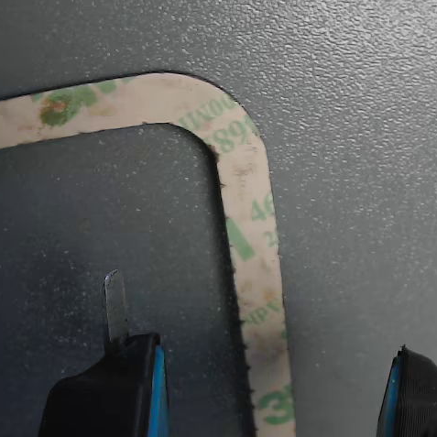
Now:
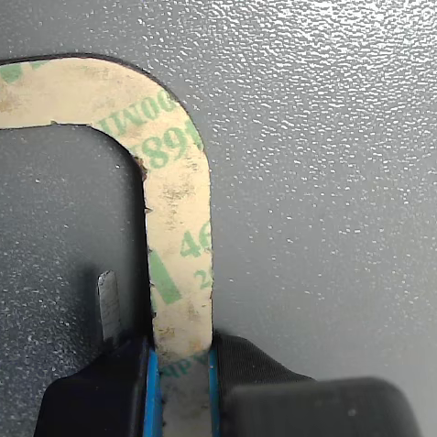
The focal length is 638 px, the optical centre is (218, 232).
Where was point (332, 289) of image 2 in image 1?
[352, 258]
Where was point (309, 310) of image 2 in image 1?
[334, 276]
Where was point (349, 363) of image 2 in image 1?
[372, 323]
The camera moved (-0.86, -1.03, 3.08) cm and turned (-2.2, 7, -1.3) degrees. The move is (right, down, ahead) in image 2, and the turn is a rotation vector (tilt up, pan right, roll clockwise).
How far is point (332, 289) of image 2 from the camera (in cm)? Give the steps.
Same point in image 1: (352, 258)
Lens distortion: small
Without the rotation = (352, 258) rotated by (2.2, -7, 1.3) degrees = (272, 235)
Shift in x = 272 - 332 = -60 px
Pixels from centre = 272 - 218 = 54 px
Depth = (focal length * move right - pixels from centre * move ahead) / shift = (638 * (-0.86) - 54 * 3.08) / (-60) = (-548.68 - 166.32) / (-60) = -715 / (-60) = 11.9 cm
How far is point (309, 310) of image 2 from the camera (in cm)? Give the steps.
Same point in image 1: (334, 276)
Lens distortion: small
Without the rotation = (334, 276) rotated by (2.2, -7, 1.3) degrees = (254, 253)
Shift in y = 253 - 310 = -57 px
Pixels from centre = 253 - 232 = 21 px
Depth = (focal length * move down - pixels from centre * move ahead) / shift = (638 * (-1.03) - 21 * 3.08) / (-57) = (-657.14 - 64.68) / (-57) = -721.82 / (-57) = 12.7 cm
